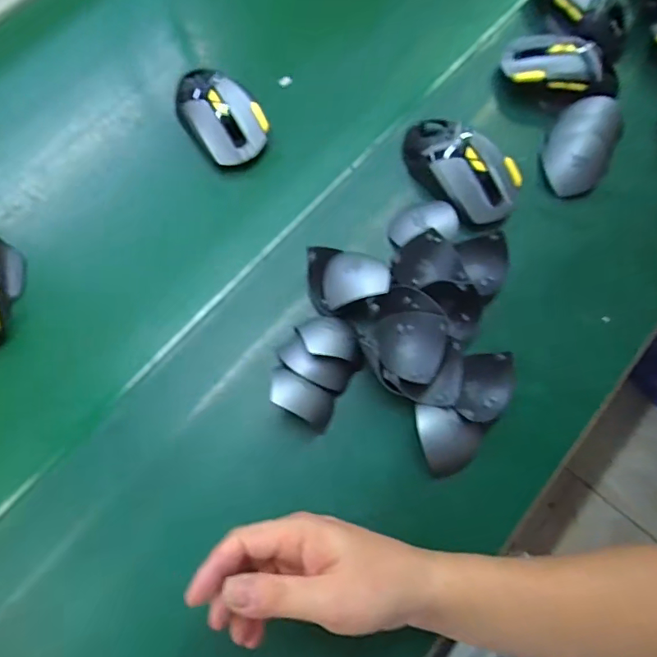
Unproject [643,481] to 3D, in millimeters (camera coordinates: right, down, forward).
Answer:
(688, 334, 1088)

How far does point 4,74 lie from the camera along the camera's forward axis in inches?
20.15

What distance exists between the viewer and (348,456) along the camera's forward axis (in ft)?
1.302

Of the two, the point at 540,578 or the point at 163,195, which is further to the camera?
the point at 163,195

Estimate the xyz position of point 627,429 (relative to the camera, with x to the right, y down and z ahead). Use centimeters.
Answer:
(66.2, 22.5, 110.6)

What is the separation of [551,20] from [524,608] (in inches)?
23.24

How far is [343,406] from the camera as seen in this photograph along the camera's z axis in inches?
15.90

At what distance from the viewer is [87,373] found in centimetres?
41.8

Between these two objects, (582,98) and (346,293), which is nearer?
(346,293)

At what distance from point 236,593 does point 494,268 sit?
0.324 m

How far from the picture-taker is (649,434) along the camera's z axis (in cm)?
106.4

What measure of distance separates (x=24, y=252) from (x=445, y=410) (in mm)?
392

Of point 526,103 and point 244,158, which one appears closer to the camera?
point 244,158

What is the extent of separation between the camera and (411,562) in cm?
31.5

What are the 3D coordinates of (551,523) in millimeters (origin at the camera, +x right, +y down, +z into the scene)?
(472, 413, 1055)

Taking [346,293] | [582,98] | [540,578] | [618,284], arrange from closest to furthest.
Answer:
[540,578]
[346,293]
[618,284]
[582,98]

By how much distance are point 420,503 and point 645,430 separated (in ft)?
3.006

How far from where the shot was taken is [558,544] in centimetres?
106.1

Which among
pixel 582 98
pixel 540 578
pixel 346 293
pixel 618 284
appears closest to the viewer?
pixel 540 578

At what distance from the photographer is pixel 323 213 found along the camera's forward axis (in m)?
0.485

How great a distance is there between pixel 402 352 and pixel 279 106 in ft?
1.052

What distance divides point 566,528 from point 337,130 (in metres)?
0.947

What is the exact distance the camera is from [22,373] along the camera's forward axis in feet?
1.380
